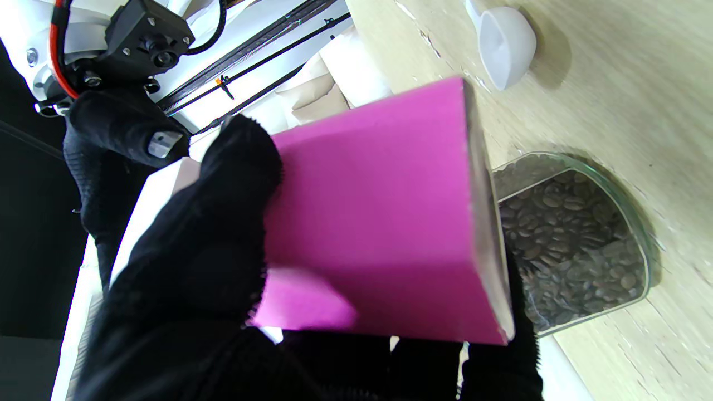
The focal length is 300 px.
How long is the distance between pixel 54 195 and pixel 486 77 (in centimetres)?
275.9

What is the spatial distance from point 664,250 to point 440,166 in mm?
180

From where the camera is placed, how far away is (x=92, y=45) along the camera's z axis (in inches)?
7.30

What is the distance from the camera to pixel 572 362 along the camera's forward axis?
450 mm

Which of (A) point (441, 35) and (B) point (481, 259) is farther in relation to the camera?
(A) point (441, 35)

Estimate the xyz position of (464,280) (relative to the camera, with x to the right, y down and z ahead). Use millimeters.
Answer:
(27, 17, 70)

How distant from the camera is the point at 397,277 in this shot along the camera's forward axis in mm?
76

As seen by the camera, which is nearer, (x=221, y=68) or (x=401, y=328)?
(x=401, y=328)

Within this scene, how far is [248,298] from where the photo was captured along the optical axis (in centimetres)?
6.3

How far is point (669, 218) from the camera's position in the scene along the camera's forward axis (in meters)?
0.15

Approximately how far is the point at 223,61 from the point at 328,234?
115.64 inches

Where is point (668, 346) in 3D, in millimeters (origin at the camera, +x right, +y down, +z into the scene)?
(220, 95, 202)

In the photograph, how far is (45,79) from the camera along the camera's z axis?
18.7cm

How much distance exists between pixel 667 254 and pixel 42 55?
1.257ft

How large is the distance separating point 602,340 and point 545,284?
216 millimetres

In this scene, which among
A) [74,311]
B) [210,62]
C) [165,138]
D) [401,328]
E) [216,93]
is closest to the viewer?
[401,328]

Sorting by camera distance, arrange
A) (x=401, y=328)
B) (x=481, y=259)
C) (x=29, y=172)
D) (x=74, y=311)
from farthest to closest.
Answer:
(x=29, y=172) → (x=74, y=311) → (x=401, y=328) → (x=481, y=259)

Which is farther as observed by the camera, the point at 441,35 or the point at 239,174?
the point at 441,35

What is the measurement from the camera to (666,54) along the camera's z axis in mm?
115

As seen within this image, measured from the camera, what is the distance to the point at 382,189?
81 millimetres

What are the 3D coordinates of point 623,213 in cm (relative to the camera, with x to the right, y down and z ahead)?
(15.5, 0.4, 16.7)

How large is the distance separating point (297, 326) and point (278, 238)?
0.124 feet

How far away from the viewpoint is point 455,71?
0.34 m
